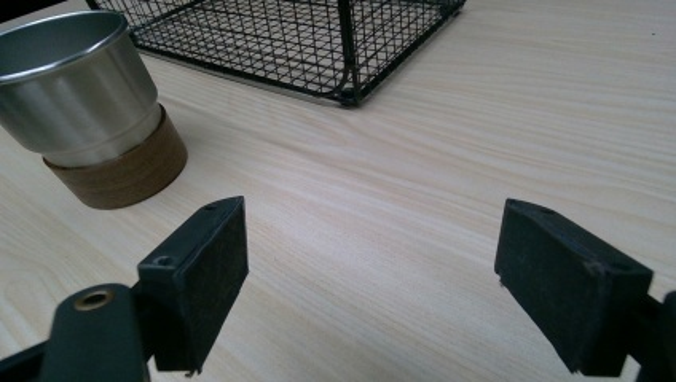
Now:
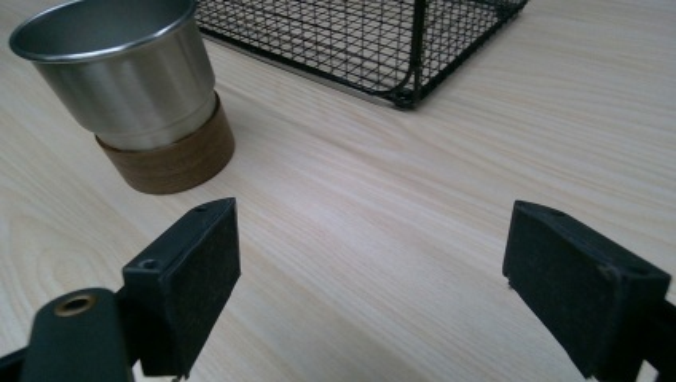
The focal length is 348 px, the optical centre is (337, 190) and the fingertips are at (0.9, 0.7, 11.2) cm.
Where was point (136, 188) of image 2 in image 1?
[88, 204]
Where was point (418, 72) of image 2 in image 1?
[355, 70]
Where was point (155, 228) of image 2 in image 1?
[109, 242]
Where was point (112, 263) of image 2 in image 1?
[64, 278]
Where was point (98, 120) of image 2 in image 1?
[40, 139]
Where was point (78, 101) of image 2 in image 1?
[17, 121]
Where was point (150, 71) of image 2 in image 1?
[86, 87]
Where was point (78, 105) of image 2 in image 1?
[18, 126]
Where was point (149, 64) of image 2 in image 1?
[83, 80]
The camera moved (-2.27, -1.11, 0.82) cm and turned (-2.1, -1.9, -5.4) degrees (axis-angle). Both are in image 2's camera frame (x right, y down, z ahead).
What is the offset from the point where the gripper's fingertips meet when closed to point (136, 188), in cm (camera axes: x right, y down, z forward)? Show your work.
Same point in image 1: (88, 204)
Lens distortion: small
Without the rotation = (88, 204) rotated by (2.1, 1.9, 5.4) degrees = (105, 169)
Parallax in x = 105 - 136 = -31 px
Pixels from centre = 105 - 337 = -232 px
Depth = (focal length * move right - pixels from centre * move ahead) / parallax = (348 * (-2.27) - (-232) * 0.82) / (-31) = (-789.96 - (-190.24)) / (-31) = -599.72 / (-31) = 19.3 cm
Right of the camera = (x - centre x) * depth / focal length = (136 - 337) * 19.3 / 348 = -11.1 cm
Down from the camera = (y - centre y) * depth / focal length = (188 - 190) * 19.3 / 348 = -0.1 cm
From the fingertips = (right, down, depth) - fingertips = (-11.1, -0.1, 19.3) - (0.9, 0.7, 11.2) = (-12.0, -0.8, 8.1) cm
Would closing now pinch that exact spot? no
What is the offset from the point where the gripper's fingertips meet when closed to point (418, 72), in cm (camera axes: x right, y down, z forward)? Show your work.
Same point in image 1: (355, 70)
Lens distortion: small
Without the rotation = (355, 70) rotated by (2.1, 1.9, 5.4) degrees = (379, 58)
Parallax in x = 379 - 418 = -39 px
Pixels from centre = 379 - 337 = 42 px
Depth = (focal length * move right - pixels from centre * move ahead) / parallax = (348 * (-2.27) - 42 * 0.82) / (-39) = (-789.96 - 34.44) / (-39) = -824.4 / (-39) = 21.1 cm
Right of the camera = (x - centre x) * depth / focal length = (418 - 337) * 21.1 / 348 = 4.9 cm
Down from the camera = (y - centre y) * depth / focal length = (72 - 190) * 21.1 / 348 = -7.2 cm
From the fingertips = (right, down, depth) - fingertips = (4.9, -7.2, 21.1) - (0.9, 0.7, 11.2) = (4.0, -7.9, 9.9) cm
Would closing now pinch that exact spot? no
